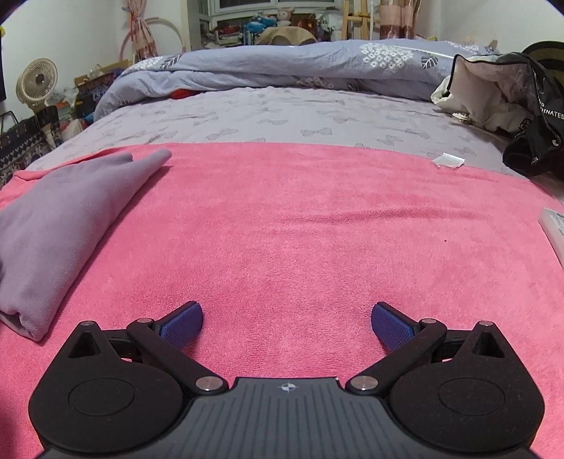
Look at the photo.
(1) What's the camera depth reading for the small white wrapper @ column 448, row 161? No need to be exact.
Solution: 346 mm.
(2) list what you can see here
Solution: bed with sheets, folded cloth, fan, small white scrap, gripper
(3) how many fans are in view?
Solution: There is one fan, at the upper left.
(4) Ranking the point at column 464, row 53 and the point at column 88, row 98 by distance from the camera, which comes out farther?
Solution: The point at column 88, row 98.
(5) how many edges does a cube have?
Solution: A cube has 12 edges.
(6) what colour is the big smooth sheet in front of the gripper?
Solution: pink
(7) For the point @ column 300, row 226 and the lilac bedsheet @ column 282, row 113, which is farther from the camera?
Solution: The lilac bedsheet.
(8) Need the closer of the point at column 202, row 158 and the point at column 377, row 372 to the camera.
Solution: The point at column 377, row 372.
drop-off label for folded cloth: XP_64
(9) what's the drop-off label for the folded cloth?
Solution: XP_64
